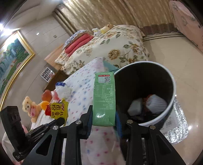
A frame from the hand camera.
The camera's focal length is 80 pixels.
Prompt: will need to grip the green drink carton at (104, 99), how wide is it
A) 5.0 centimeters
B) 1.3 centimeters
C) 3.2 centimeters
D) 2.0 centimeters
Response: C

